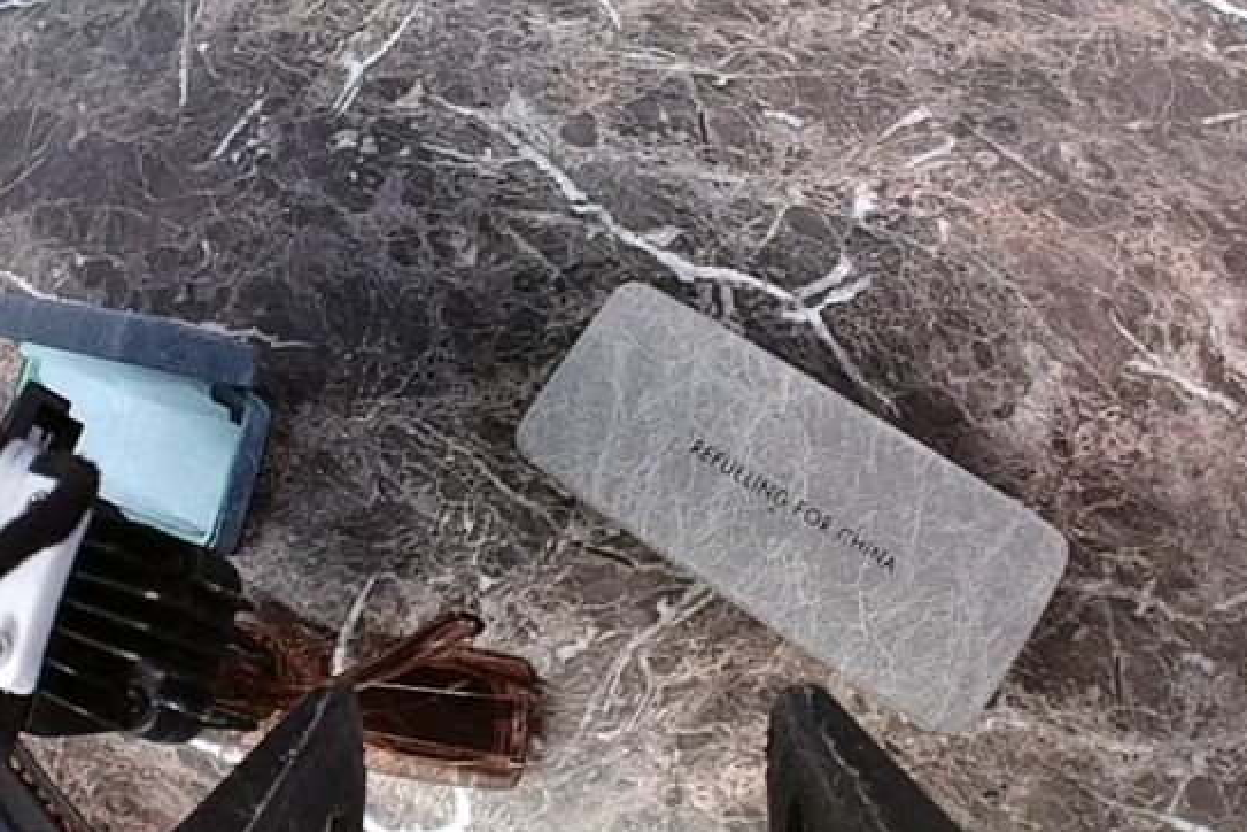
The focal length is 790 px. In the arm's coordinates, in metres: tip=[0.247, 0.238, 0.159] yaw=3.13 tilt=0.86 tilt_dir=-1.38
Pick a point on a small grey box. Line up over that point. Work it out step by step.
Small grey box: pixel (846, 534)
Going straight down, the gripper lands at: (677, 671)
Error right in the image ≈ 0.051 m
Error up in the image ≈ 0.037 m
Image right, in the arm's axes = (cos(yaw), sin(yaw)) = (cos(3.13), sin(3.13)) = (-1.000, 0.012)
Image up, in the arm's axes = (-sin(yaw), cos(yaw)) = (-0.012, -1.000)
Move = error right · image right + error up · image up = 0.051 · (-1.000, 0.012) + 0.037 · (-0.012, -1.000) = (-0.051, -0.036) m
Target = tip + move = (0.247, 0.238) + (-0.051, -0.036) = (0.196, 0.202) m
Distance to move = √((-0.051)² + (-0.036)²) = 0.062 m
Lined up before the move (within 0.02 m)? 0.062 ≥ 0.02, so no
